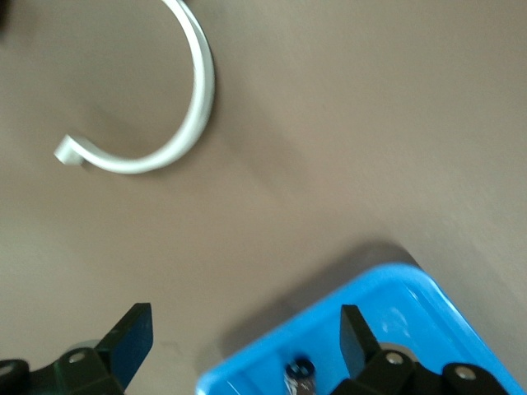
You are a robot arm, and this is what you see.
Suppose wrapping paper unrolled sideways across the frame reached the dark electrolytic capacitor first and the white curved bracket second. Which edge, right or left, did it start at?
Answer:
Right
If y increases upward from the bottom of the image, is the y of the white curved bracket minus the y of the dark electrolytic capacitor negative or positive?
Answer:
Positive
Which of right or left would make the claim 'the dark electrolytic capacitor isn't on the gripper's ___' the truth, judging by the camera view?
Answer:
Left
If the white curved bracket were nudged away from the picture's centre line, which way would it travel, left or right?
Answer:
Left
